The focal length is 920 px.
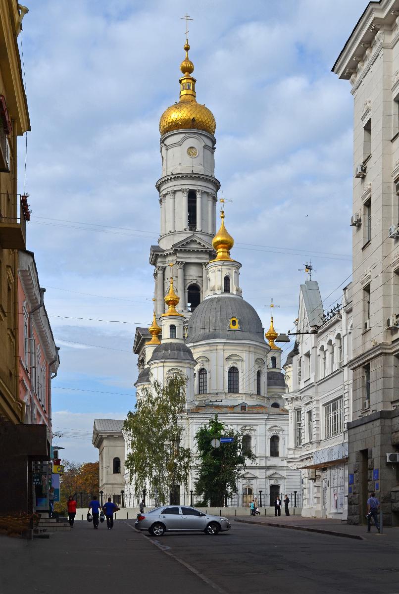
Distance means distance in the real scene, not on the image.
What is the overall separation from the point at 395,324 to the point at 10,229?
47.6 ft

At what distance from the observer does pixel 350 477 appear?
3359 cm

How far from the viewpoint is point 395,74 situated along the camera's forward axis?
103ft

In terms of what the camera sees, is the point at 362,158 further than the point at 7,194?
Yes

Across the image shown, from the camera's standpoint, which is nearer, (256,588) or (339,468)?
(256,588)

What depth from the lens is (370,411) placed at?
31688mm

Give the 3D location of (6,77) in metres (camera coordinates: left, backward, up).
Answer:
(4.62, -22.00, 5.26)

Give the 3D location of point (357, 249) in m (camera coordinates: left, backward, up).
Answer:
(-5.97, -34.62, 1.80)

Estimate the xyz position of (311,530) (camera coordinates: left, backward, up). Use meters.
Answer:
(-3.96, -32.53, -8.29)

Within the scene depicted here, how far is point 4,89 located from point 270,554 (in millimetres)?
12671

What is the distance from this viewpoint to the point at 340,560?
17.7 meters

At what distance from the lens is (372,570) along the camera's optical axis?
15.5 m

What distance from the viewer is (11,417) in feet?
80.9

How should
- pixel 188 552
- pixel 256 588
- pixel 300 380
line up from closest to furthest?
pixel 256 588, pixel 188 552, pixel 300 380

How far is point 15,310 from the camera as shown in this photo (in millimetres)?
26828

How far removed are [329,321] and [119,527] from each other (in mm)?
13974

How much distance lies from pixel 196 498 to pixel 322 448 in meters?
32.4

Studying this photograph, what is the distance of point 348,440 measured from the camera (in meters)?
34.4

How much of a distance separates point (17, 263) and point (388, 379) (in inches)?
497

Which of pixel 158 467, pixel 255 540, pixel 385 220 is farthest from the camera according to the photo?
pixel 158 467

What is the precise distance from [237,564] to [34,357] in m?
20.8

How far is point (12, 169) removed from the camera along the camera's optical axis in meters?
25.8

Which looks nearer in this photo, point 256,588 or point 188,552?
point 256,588
